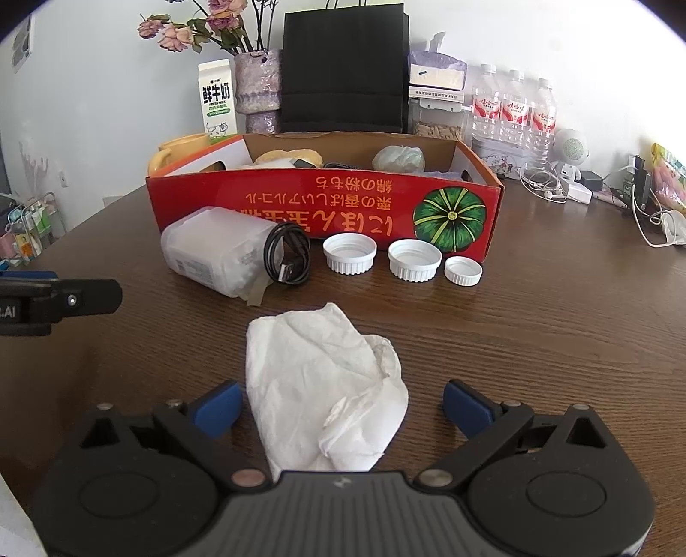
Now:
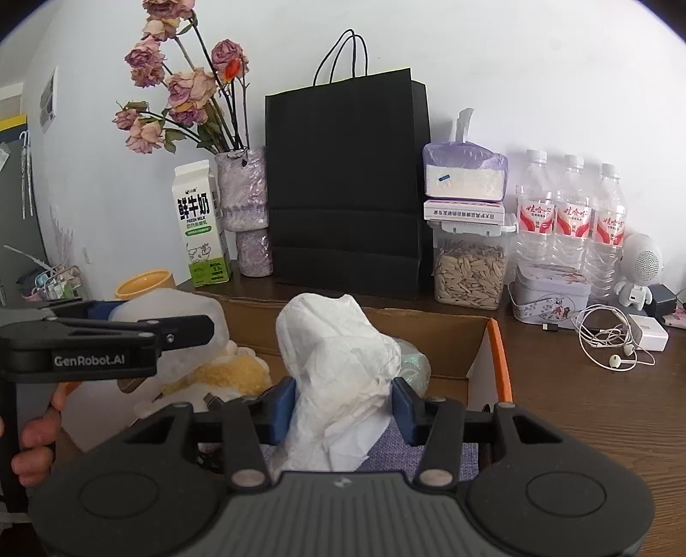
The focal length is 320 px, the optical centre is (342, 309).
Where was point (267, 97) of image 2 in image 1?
[286, 14]
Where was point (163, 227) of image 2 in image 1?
[160, 129]
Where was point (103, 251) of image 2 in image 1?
[85, 168]
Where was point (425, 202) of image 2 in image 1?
[409, 86]
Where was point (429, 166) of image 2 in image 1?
[412, 64]
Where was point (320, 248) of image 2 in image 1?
[324, 121]
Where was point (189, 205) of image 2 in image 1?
[212, 91]
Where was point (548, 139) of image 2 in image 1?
[498, 59]
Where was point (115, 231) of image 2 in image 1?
[103, 144]
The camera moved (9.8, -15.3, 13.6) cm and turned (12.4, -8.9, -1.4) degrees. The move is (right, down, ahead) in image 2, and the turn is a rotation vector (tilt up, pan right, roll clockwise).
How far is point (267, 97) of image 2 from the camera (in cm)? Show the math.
Match in image 1: (286, 14)
Lens distortion: too large to triangulate
Depth ≈ 42.1 cm
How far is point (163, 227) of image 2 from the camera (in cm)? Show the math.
Match in image 1: (160, 129)
Lens distortion: too large to triangulate
Depth ≈ 81.7 cm
